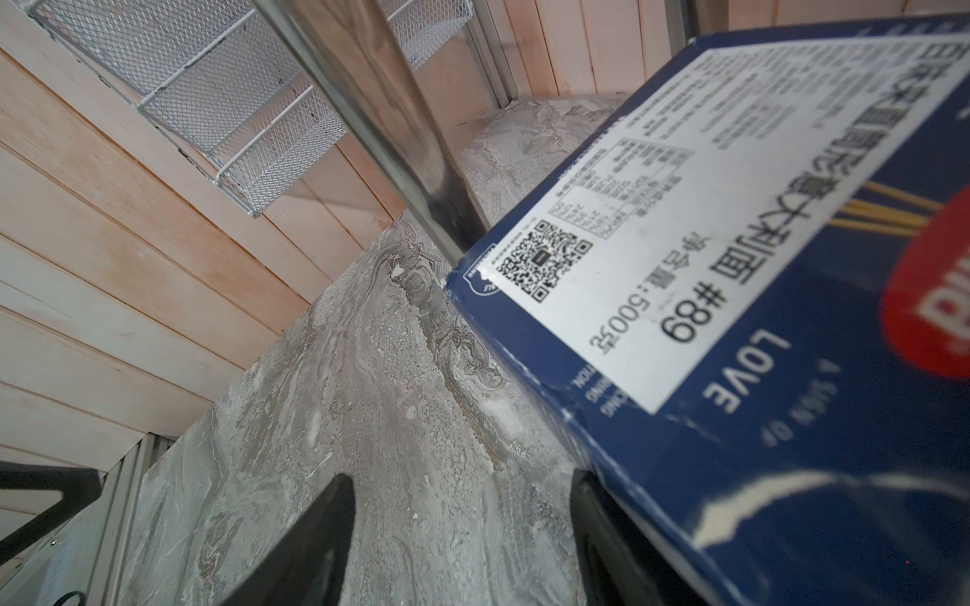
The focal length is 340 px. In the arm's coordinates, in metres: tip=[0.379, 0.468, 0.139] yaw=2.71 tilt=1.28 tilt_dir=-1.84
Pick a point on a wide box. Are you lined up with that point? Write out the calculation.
Wide box: at (719, 291)
Where the gripper would land if it went straight down: (572, 559)
Offset right in the image ≈ 0.075 m
Offset up in the image ≈ 0.023 m
Image right, in the arm's axes = (cos(yaw), sin(yaw)) = (cos(2.71), sin(2.71)) = (-0.908, 0.418)
Image up, in the arm's axes = (-sin(yaw), cos(yaw)) = (-0.418, -0.908)
Move = offset right × image right + offset up × image up = 0.075 × (-0.908, 0.418) + 0.023 × (-0.418, -0.908) = (-0.078, 0.010) m
Target = tip + move = (0.379, 0.468) + (-0.078, 0.010) = (0.301, 0.478) m
Distance to move = √((-0.078)² + 0.010²) = 0.079 m
Lined up (within 0.02 m)? 0.079 ≥ 0.02, so no
